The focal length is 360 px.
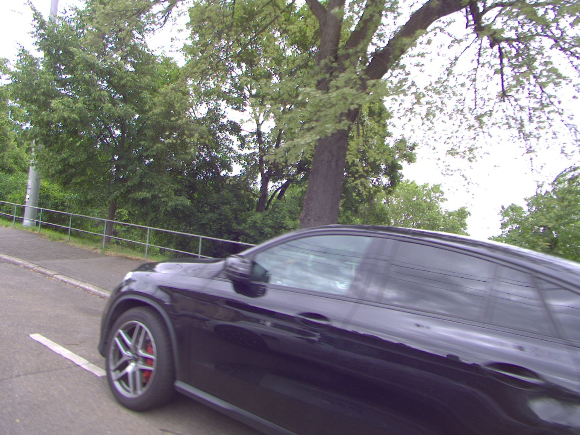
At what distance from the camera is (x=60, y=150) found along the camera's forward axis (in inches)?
427

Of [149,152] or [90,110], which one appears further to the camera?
[90,110]

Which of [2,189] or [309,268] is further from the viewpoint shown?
[2,189]

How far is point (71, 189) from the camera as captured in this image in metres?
11.8

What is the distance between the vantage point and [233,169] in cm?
2006

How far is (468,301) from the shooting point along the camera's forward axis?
3211mm

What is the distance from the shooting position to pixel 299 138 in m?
6.25

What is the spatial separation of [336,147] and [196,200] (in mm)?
9028

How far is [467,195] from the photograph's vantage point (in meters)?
10.6

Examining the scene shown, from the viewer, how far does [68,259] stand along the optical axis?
911cm

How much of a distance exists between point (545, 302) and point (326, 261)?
2.32 meters

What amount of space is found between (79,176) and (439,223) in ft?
129

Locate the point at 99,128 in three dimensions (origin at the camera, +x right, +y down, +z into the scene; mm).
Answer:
(-5837, -2636, 11110)

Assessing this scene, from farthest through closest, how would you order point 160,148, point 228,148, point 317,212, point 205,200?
point 228,148
point 205,200
point 160,148
point 317,212

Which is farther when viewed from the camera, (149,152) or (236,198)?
(236,198)

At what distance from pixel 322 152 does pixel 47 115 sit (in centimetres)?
727

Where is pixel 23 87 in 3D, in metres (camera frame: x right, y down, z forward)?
(-7.17, -3.35, 9.74)

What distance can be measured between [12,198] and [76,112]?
10993 mm

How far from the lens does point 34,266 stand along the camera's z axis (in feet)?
26.0

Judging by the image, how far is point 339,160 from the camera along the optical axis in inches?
298

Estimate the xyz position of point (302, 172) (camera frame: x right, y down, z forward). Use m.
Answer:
(0.69, -2.31, 19.23)

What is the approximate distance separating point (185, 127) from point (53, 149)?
3.98m

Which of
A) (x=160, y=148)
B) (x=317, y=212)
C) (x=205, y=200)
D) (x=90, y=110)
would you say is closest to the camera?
(x=317, y=212)
